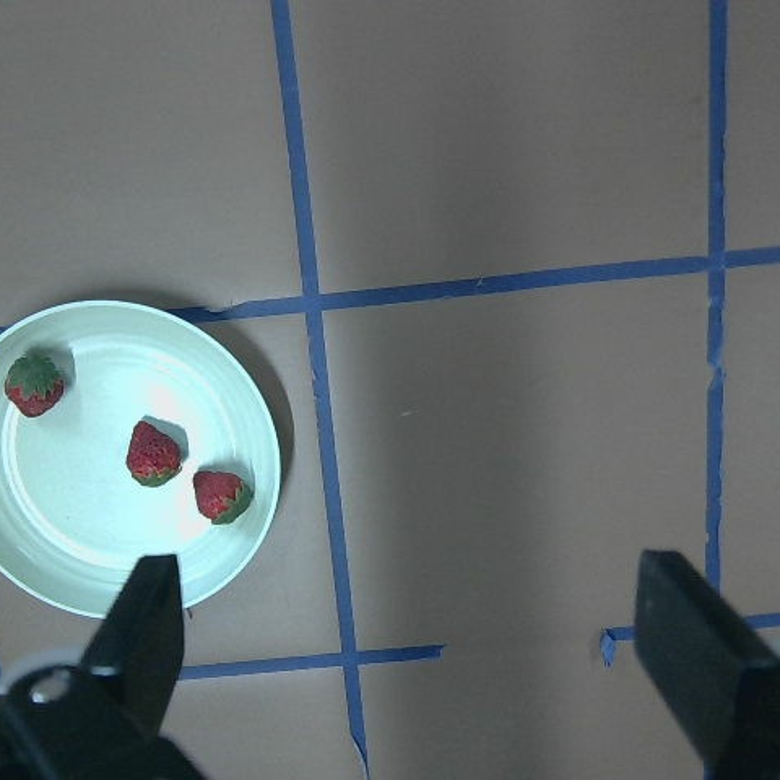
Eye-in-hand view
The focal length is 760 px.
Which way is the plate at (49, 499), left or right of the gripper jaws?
left

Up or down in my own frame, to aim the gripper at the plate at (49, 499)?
down

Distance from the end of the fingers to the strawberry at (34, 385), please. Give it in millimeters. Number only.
340

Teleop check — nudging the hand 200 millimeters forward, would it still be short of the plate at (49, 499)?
Yes.

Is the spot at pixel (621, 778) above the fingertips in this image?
No.

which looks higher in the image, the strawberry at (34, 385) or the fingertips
The strawberry at (34, 385).

